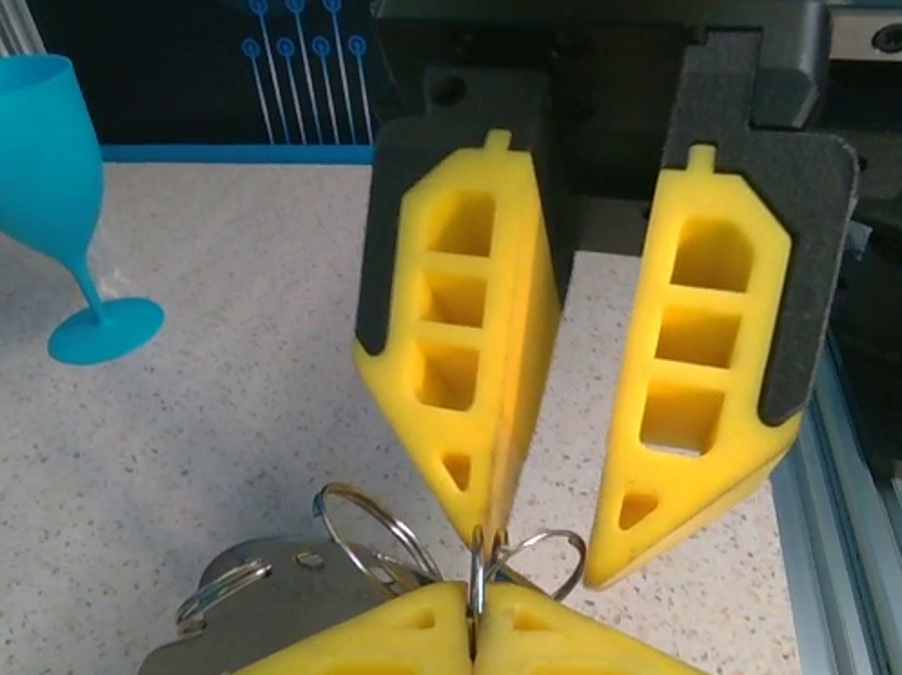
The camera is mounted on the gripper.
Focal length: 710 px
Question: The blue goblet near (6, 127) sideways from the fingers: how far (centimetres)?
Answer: Something like 23.5 cm left.

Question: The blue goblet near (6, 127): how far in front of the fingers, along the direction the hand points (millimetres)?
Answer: Something like 293 mm.

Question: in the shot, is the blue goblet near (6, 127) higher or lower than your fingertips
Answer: The blue goblet near (6, 127) is higher in the shot.

